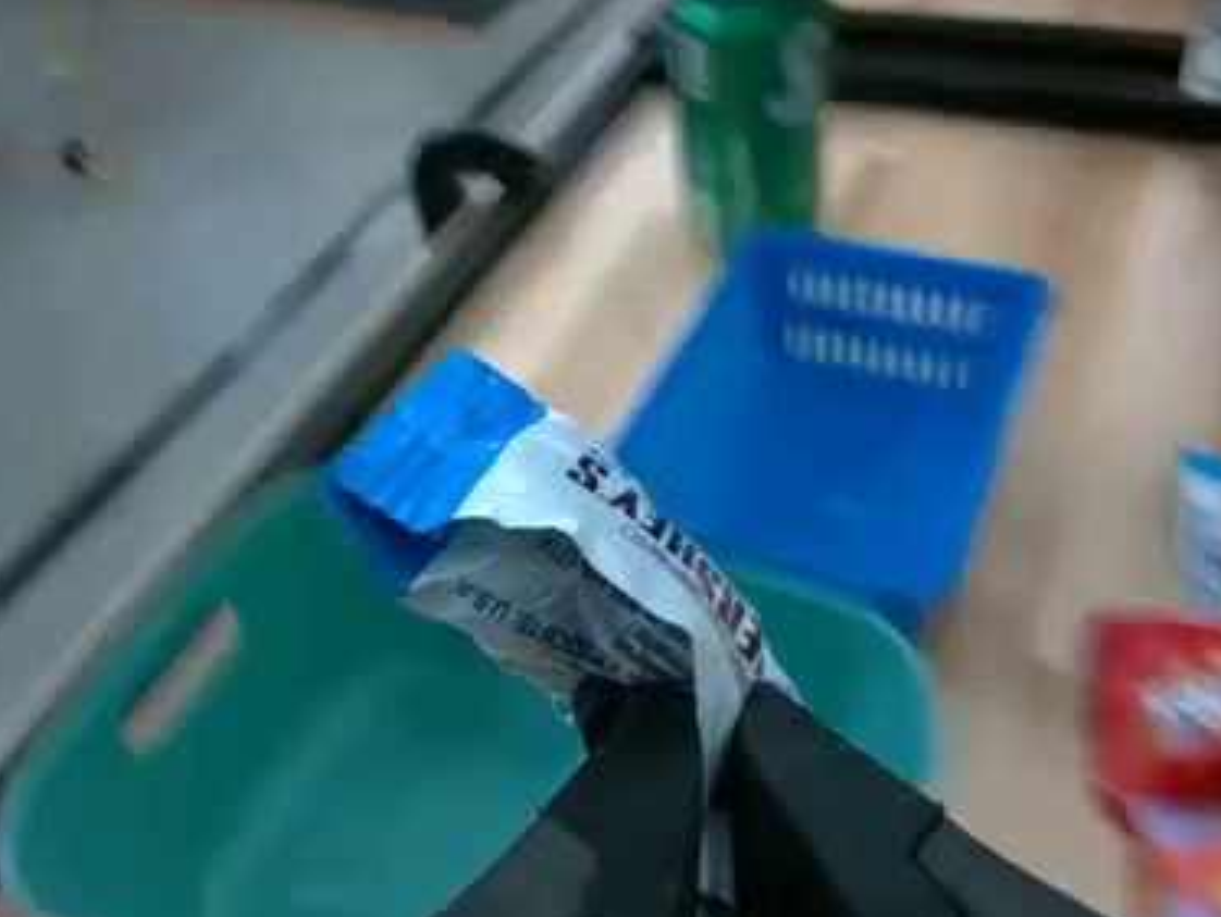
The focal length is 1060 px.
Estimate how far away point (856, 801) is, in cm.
7.7
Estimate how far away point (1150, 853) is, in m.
0.284
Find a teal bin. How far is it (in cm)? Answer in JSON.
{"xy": [288, 771], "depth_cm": 33.1}
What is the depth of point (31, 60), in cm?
284.3
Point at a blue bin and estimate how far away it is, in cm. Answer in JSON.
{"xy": [811, 445], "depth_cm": 40.3}
